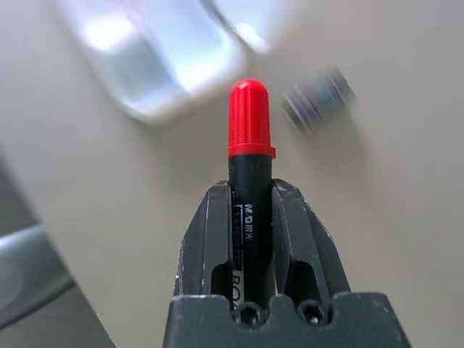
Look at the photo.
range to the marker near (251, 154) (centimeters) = 11.7
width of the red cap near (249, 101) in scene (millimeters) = 18
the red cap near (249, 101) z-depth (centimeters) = 12.3
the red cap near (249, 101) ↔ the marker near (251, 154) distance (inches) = 0.9
